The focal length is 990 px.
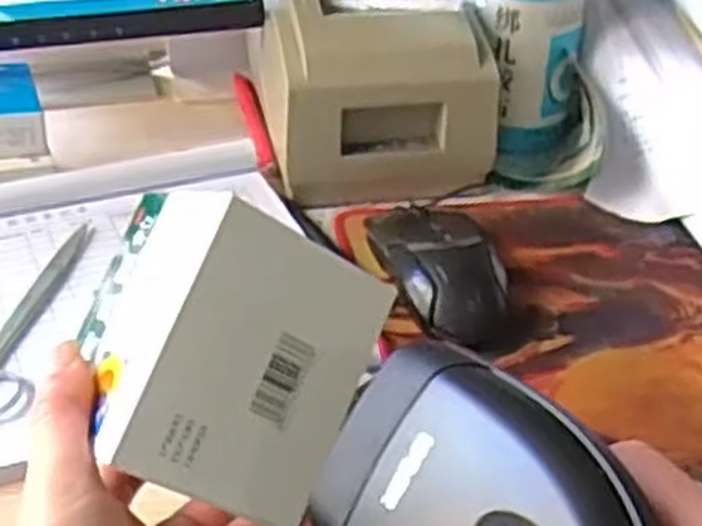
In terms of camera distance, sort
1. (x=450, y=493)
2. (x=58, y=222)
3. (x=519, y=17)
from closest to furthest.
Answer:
(x=450, y=493)
(x=58, y=222)
(x=519, y=17)

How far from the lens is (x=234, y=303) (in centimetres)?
32.5

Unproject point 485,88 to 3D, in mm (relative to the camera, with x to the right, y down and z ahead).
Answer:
(79, -102, 593)

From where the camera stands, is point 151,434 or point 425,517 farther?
point 151,434

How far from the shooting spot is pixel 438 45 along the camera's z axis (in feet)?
1.945

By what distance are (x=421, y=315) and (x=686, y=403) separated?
0.136 metres

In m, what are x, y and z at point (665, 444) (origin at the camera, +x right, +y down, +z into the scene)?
(0.146, 0.084, 0.458)

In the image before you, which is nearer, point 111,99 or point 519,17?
point 519,17

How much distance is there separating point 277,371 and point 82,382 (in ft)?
0.214

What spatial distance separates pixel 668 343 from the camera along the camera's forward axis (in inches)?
20.28

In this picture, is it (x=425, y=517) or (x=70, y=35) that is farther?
(x=70, y=35)

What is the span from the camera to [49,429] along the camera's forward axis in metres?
0.315

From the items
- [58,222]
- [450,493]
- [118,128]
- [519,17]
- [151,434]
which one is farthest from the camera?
[118,128]

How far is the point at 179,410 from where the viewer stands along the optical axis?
314mm

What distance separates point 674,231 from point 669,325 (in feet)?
0.307

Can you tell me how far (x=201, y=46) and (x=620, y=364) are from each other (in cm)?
42.9

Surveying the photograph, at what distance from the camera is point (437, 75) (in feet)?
1.922

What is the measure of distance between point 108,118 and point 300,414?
44.2 cm

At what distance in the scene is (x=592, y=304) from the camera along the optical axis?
539 millimetres

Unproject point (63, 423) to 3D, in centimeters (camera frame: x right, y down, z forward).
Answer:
(-9.3, 5.2, 31.6)

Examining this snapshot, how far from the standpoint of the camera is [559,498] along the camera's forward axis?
0.241 m

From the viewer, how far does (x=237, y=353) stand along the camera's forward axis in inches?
12.80

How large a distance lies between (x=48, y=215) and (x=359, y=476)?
358mm
